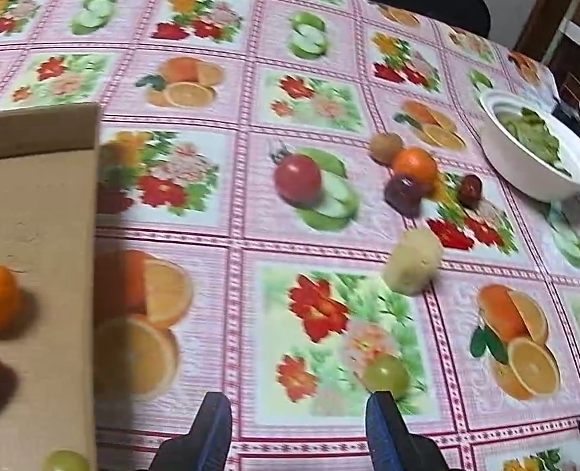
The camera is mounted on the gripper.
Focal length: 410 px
i need the depth for the surface at (180, 50)
(a) 0.381 meters
(b) 0.269 meters
(a) 0.381 meters
Depth reading at the surface at (426, 174)?
(a) 0.301 meters
(b) 0.148 meters
(a) 0.301 meters
Which is closer to where the photo was taken from, the surface at (315, 391) or the surface at (534, 366)?
(a) the surface at (315, 391)
(b) the surface at (534, 366)
(a) the surface at (315, 391)
I want to know how far the surface at (148, 330) is from the camera.
(a) 0.196 meters
(b) 0.123 meters
(a) 0.196 meters
